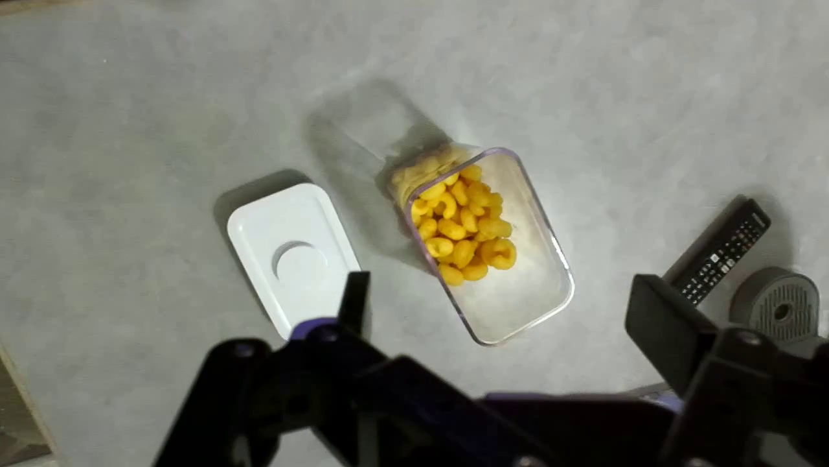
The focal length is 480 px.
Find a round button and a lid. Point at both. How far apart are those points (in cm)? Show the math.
Round button: pixel (300, 263), depth ~ 50.9 cm
Lid: pixel (289, 240), depth ~ 49.3 cm
Difference across the image ~ 2.6 cm
Depth difference = 50.9 - 49.3 = 1.6 cm
Distance = sqrt(difference across the image**2 + depth difference**2) = sqrt(2.6**2 + 1.6**2) = 3.1 cm
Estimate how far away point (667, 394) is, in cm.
66.7
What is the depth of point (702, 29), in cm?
54.0
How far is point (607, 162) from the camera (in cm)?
55.9
